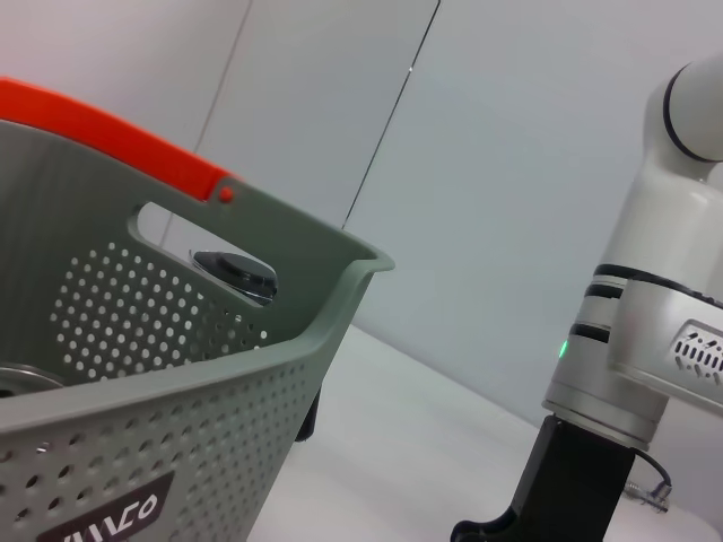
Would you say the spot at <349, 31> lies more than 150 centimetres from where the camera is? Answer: No.
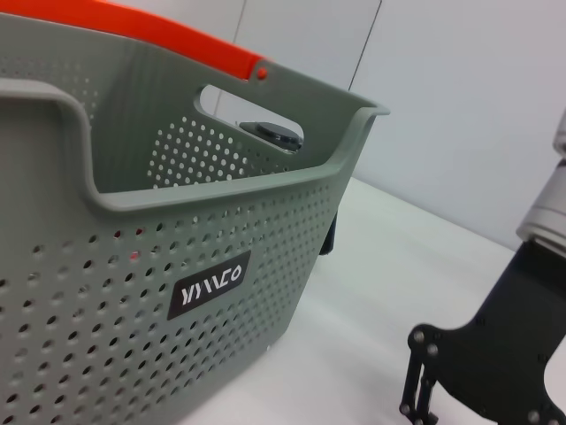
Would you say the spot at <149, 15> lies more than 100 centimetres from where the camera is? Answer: No.
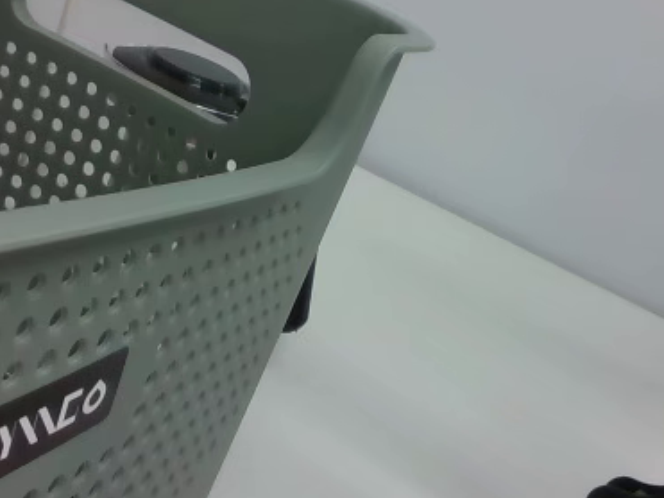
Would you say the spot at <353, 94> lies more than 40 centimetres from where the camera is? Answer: No.
